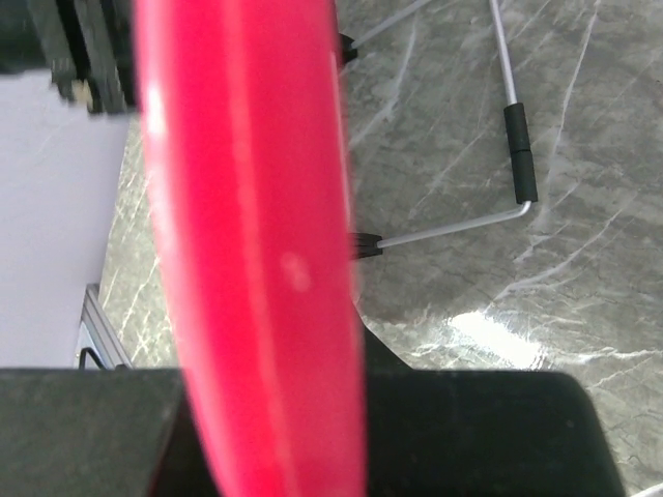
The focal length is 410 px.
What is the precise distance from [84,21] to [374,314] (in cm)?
22.7

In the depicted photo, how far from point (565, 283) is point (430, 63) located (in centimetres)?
15.6

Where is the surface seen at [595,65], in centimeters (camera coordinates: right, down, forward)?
(12.5, -8.9, 19.7)

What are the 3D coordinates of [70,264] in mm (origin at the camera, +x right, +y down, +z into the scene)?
(-455, 30, 682)

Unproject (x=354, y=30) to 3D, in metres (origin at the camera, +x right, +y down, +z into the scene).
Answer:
(0.011, -0.162, 0.303)

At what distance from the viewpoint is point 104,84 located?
0.586 feet

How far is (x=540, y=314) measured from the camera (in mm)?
213

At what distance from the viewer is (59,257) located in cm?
66.4

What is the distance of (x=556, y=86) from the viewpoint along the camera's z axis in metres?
0.208

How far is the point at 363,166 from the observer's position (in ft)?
0.970

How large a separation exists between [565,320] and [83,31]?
0.259m

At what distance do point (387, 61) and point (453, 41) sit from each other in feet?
0.162

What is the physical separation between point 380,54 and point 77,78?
0.192m

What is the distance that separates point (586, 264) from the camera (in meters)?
0.198

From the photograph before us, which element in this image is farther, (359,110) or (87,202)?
(87,202)

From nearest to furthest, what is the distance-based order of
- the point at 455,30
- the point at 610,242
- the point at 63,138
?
the point at 610,242 < the point at 455,30 < the point at 63,138

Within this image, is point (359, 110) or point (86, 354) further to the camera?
point (86, 354)

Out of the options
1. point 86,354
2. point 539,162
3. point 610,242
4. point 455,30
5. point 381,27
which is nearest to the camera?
point 610,242

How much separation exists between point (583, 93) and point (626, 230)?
7.1cm

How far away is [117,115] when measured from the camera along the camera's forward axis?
187mm

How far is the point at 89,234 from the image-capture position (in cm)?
67.8

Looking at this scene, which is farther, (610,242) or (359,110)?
(359,110)

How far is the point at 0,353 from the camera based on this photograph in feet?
2.239
